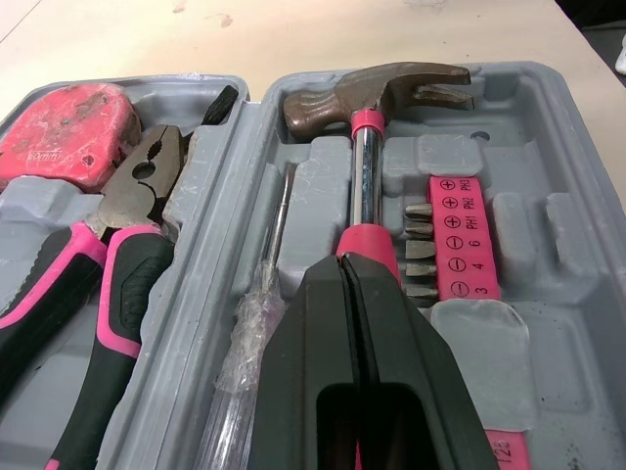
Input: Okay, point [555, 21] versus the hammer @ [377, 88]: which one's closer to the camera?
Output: The hammer @ [377, 88].
